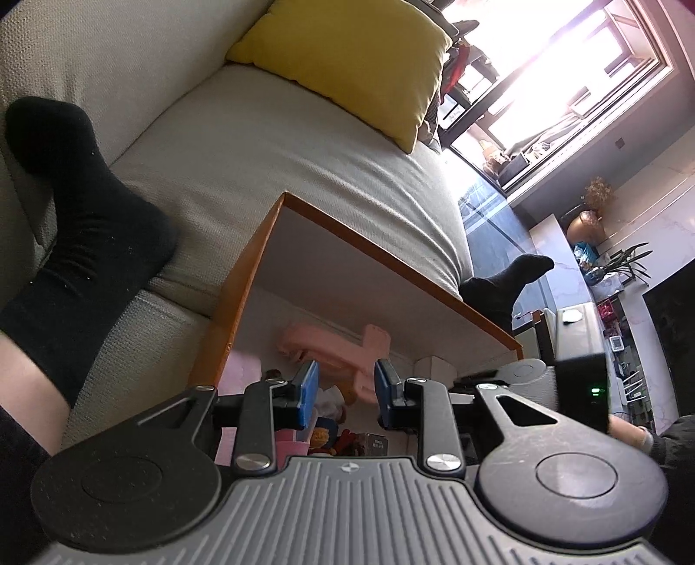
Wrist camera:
> In this picture, how far from the camera is the black sock located at (87,209)?
0.174m
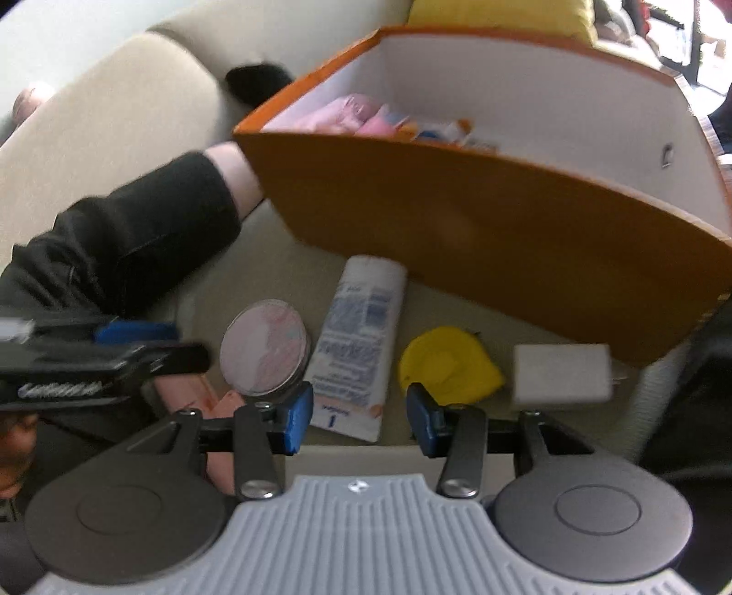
> In this picture, how far from the camera is the white tube located at (361,338)?
0.176m
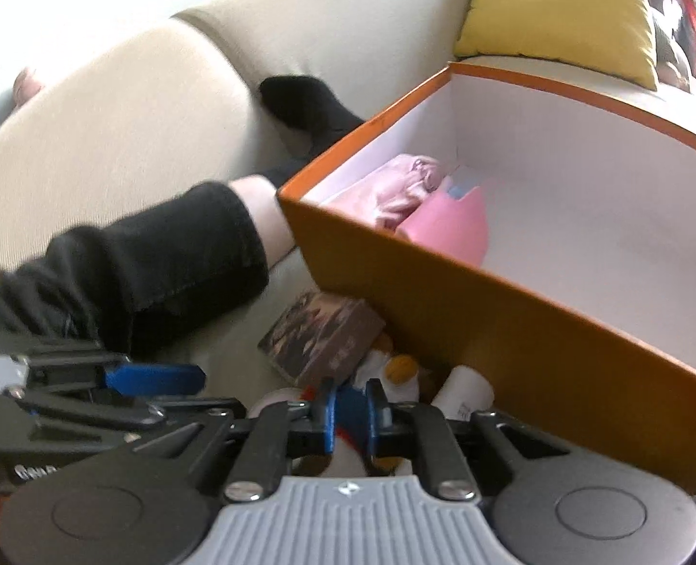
> In this picture, how far from the camera is the spot at (265,87)?
0.410m
